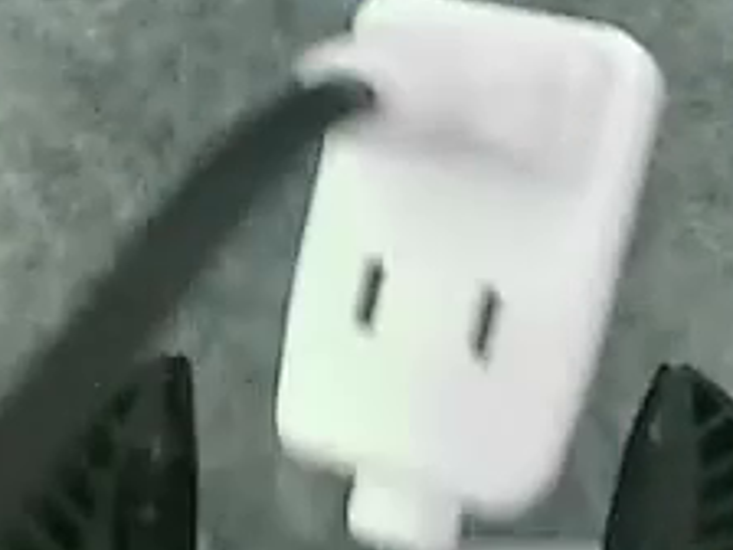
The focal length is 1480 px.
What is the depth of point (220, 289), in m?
0.17
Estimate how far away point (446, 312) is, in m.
0.14
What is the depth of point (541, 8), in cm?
17.1
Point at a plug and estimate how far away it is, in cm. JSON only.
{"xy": [476, 207], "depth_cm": 13.7}
